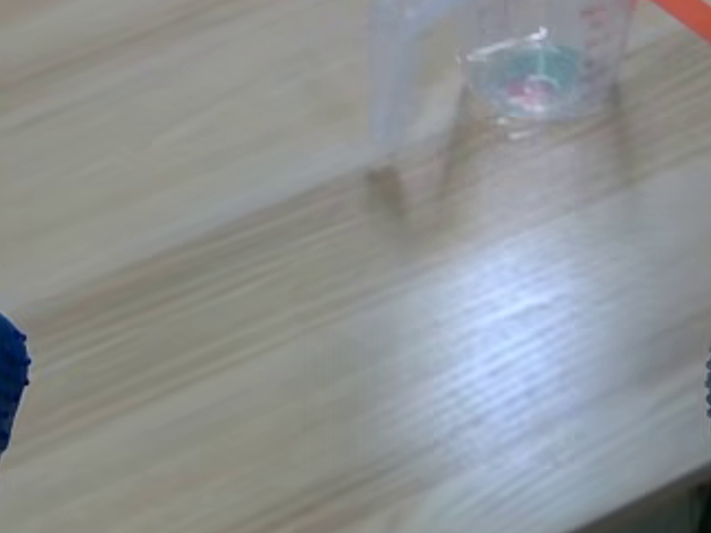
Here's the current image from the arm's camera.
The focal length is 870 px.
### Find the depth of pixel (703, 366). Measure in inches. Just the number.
12.8

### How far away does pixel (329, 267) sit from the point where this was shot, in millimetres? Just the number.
381

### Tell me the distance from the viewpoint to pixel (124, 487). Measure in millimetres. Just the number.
322

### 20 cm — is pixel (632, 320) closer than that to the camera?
No

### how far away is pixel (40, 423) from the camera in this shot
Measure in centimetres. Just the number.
34.6

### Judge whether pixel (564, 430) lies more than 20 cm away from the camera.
Yes

